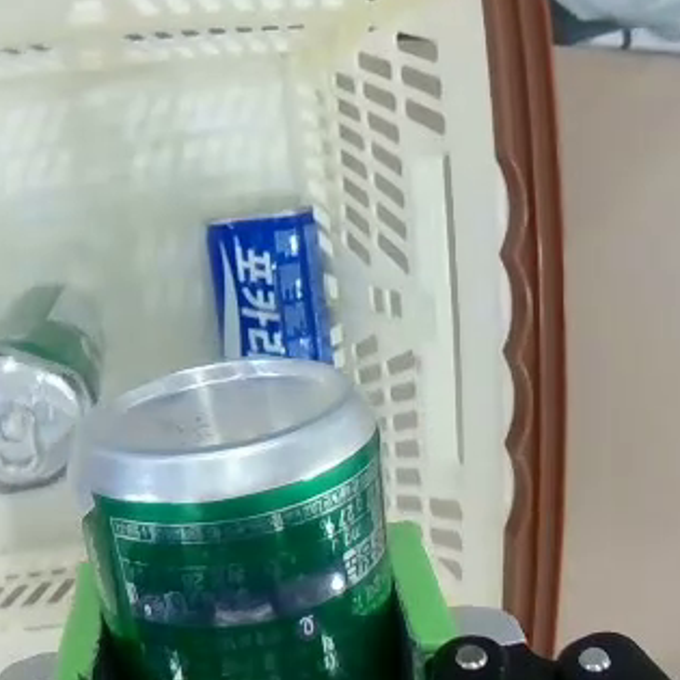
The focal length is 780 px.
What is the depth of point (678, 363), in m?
0.448
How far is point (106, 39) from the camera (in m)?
0.302
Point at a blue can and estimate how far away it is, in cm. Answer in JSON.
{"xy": [266, 281], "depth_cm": 34.1}
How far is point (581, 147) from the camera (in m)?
0.417
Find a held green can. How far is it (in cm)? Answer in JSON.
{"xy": [245, 620], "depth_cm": 10.8}
